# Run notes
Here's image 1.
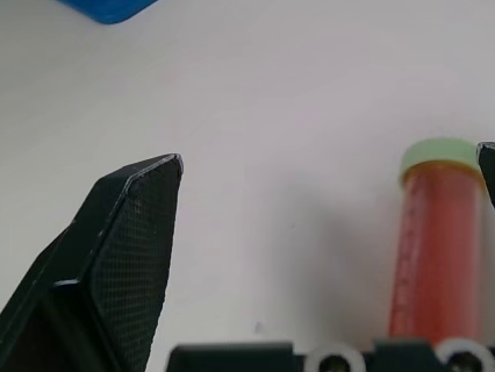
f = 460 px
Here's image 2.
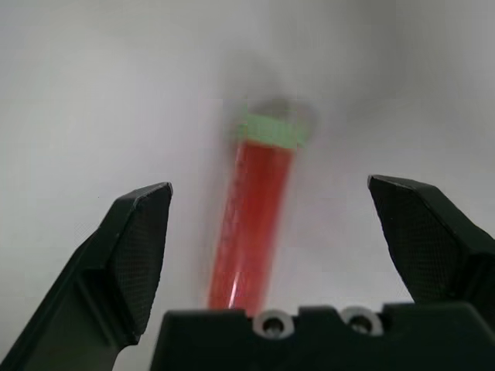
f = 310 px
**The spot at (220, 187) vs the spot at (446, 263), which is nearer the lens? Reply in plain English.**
The spot at (446, 263).

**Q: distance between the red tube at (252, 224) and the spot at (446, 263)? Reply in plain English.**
Best guess: 8.5 centimetres.

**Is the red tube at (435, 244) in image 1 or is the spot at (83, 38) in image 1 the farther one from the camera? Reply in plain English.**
Probably the spot at (83, 38) in image 1.

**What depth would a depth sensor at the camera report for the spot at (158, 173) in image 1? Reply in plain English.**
The spot at (158, 173) in image 1 sits about 8.7 centimetres away.

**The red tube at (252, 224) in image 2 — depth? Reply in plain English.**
It's roughly 14.0 centimetres from the lens.

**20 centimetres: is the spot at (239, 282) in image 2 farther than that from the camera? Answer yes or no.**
No

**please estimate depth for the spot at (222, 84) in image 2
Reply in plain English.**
14.5 centimetres.

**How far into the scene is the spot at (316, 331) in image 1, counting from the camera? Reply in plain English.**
About 15.9 centimetres.

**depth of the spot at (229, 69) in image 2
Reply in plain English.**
Depth: 14.5 centimetres.

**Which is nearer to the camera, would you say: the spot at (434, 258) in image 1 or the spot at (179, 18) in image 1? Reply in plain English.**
The spot at (434, 258) in image 1 is closest.

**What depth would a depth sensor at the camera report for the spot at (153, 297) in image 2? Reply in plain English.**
Approximately 8.1 centimetres.

